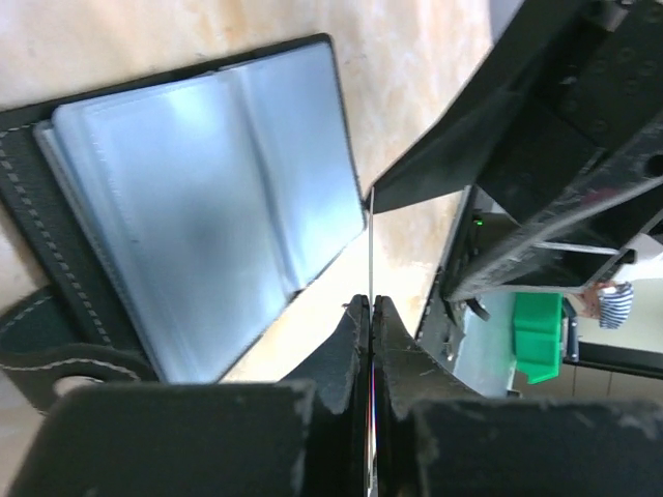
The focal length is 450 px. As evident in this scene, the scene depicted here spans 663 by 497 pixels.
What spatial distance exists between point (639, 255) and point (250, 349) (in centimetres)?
35.6

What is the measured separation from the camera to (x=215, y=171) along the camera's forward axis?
15.3 centimetres

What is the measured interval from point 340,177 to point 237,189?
0.242 feet

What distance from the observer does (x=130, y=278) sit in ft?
0.42

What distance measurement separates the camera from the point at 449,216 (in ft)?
1.41

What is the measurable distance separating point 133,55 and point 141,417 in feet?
0.43

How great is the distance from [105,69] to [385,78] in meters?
0.19

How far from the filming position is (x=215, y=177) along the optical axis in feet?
0.50

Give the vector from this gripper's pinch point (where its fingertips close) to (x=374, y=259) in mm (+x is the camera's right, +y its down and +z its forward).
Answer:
(15, -12, 141)

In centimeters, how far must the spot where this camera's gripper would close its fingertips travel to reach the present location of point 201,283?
5.7

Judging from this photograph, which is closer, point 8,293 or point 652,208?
point 8,293

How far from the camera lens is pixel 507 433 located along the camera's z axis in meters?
0.03

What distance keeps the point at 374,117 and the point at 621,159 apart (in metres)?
0.16

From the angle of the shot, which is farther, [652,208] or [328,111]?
[328,111]

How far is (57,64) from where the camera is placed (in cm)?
11.8

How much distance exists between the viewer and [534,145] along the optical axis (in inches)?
7.57

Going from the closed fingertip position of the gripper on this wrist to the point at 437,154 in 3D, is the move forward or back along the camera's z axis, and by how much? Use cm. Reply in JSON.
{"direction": "forward", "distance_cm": 2.5}

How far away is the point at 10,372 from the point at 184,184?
6.9 centimetres

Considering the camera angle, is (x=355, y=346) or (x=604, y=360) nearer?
(x=355, y=346)

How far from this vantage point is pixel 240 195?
0.17 m

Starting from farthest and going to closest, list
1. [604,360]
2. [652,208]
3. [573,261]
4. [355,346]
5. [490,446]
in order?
[604,360] → [573,261] → [652,208] → [355,346] → [490,446]

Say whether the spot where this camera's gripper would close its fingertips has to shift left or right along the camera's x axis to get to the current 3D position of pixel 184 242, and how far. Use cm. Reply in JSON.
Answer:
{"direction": "left", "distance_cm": 5.9}

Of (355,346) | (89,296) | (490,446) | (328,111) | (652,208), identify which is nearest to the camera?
(490,446)

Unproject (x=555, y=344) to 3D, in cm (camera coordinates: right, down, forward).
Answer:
(40.0, 17.1, 76.4)

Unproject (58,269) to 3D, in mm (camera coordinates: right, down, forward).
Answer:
(-67, 5, 117)

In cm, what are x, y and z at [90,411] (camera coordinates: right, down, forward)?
(-1.8, 1.2, 3.5)

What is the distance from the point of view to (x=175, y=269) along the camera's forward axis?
14.2 centimetres
